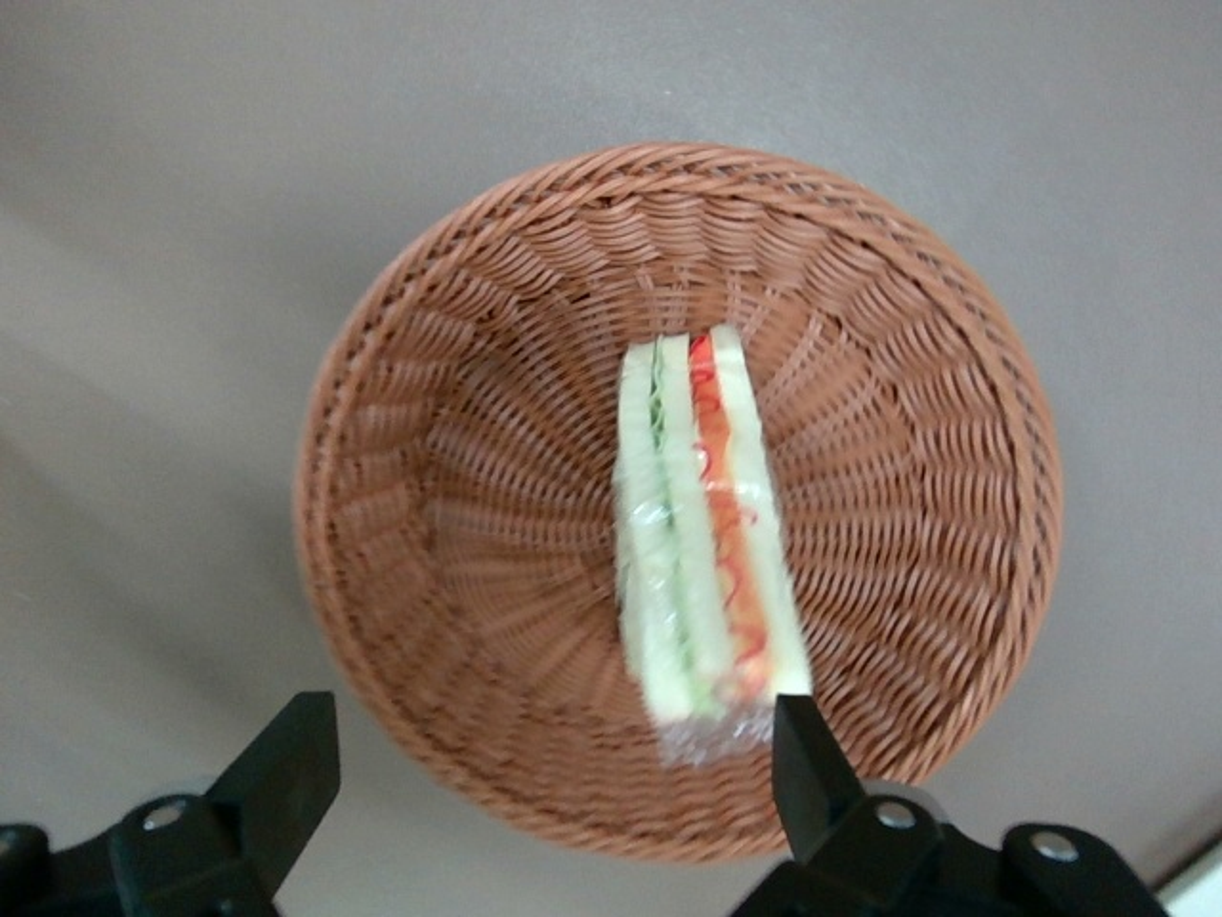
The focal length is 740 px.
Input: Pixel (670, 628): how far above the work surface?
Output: Its height is 4.6 inches.
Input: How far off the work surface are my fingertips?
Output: The drop is 7.1 inches.
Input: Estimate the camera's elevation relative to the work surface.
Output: It's 12.7 inches up.
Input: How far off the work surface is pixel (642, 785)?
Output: Its height is 1.4 inches.
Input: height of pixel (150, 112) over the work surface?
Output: Its height is 0.0 inches.
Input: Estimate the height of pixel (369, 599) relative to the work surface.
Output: It's 1.8 inches up.
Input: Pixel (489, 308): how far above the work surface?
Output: Its height is 0.9 inches.
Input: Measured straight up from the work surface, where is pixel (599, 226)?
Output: It's 1.5 inches up.
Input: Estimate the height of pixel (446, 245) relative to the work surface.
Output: It's 2.2 inches up.
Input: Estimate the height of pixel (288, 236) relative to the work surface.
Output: It's 0.0 inches up.
